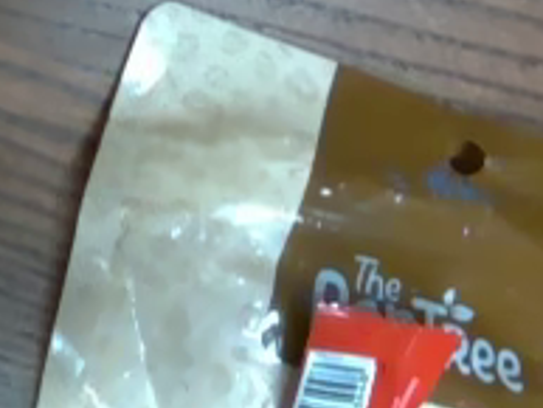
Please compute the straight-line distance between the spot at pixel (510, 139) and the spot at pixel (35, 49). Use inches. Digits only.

4.3

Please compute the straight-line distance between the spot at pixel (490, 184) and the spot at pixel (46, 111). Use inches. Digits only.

4.0

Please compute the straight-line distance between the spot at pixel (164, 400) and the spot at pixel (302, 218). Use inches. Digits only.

2.0

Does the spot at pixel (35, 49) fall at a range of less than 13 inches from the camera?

yes

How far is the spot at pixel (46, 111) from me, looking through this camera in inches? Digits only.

7.7

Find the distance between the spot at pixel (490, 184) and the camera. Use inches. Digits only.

8.7

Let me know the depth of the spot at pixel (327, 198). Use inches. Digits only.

8.2

